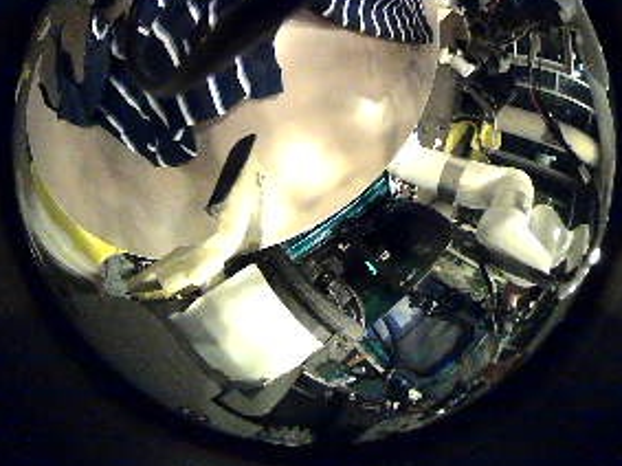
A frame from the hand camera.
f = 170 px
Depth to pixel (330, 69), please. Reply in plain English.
Looks like 11.5 cm.

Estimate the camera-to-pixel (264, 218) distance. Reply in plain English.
Roughly 20.9 cm from the viewpoint.

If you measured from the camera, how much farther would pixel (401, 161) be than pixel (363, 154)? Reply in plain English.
Around 11.1 cm deeper.

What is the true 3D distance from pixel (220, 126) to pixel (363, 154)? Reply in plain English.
It comes to 19.1 cm.

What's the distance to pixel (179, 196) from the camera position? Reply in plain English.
14.5 cm or so.

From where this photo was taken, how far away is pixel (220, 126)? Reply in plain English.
11.7 cm from the camera.

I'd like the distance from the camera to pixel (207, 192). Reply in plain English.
About 15.5 cm from the camera.

